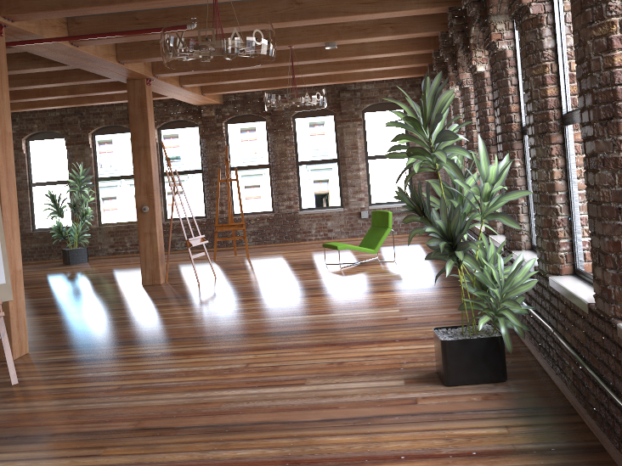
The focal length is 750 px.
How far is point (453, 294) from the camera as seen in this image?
8.44 m

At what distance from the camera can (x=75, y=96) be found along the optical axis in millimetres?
12969

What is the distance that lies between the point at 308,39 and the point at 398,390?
5.58m

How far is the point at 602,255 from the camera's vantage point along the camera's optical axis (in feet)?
11.7

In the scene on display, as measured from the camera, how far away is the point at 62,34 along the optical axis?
8.06 m

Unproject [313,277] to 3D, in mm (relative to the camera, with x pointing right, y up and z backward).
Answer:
(33, -622, -10810)

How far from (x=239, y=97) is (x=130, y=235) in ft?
12.5

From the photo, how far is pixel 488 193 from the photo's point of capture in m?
4.74

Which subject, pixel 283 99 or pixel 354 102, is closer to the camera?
pixel 283 99

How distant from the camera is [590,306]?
12.8 feet

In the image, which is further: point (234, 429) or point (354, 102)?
point (354, 102)

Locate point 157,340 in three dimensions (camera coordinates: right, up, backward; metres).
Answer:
(-1.46, -1.02, -7.35)

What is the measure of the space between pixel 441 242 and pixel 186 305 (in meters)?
5.01

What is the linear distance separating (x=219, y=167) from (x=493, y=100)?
9.19 m

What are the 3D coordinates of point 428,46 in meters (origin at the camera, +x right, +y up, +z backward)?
(1.70, 2.70, -10.66)

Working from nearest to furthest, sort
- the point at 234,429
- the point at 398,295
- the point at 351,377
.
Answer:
the point at 234,429, the point at 351,377, the point at 398,295

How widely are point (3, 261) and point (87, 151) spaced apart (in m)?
10.5

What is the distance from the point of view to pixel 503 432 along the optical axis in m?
4.16

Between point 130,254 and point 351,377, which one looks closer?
point 351,377

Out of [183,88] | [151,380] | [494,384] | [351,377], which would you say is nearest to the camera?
[494,384]

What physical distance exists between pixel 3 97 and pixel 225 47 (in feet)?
10.3

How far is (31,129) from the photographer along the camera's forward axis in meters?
16.4

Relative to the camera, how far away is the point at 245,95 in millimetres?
15800
